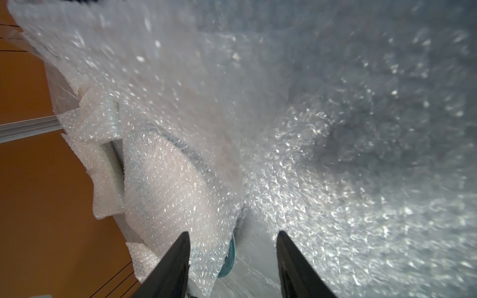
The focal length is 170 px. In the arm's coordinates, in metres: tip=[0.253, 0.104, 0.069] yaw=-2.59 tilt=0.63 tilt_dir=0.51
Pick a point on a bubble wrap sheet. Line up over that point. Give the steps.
Bubble wrap sheet: pixel (312, 103)
Where the gripper would land: (278, 185)
Gap right in the picture ~ 0.014 m
Gap up in the picture ~ 0.065 m
Picture right, in the arm's axes = (cos(yaw), sin(yaw)) = (cos(-2.59), sin(-2.59)) = (-0.852, -0.524)
Picture up, in the arm's axes = (-sin(yaw), cos(yaw)) = (0.524, -0.852)
Move = gap right * picture right + gap up * picture up = 0.014 * (-0.852, -0.524) + 0.065 * (0.524, -0.852) = (0.022, -0.063) m
Target = tip + move = (0.253, 0.104) + (0.022, -0.063) = (0.275, 0.041) m
Distance to move = sqrt(0.022**2 + (-0.063)**2) = 0.067 m
Lined up to begin with (within 0.02 m)? 0.067 >= 0.02, so no
